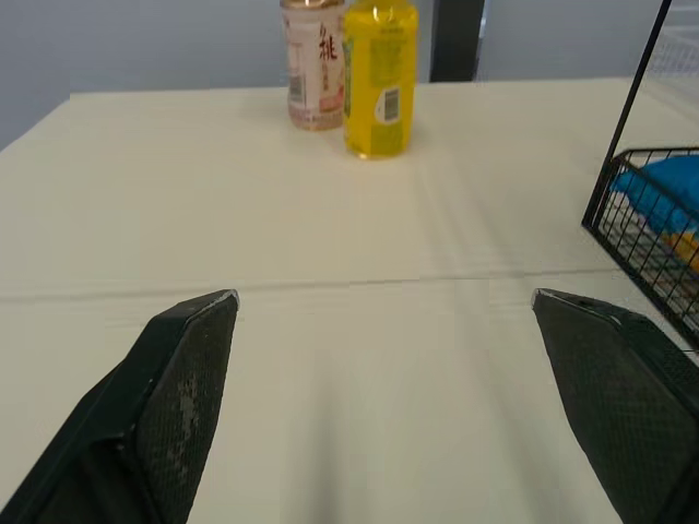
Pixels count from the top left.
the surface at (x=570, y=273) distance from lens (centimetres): 26
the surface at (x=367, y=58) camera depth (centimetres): 33
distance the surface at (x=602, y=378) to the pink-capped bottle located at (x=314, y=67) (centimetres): 39
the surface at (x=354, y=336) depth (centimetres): 22
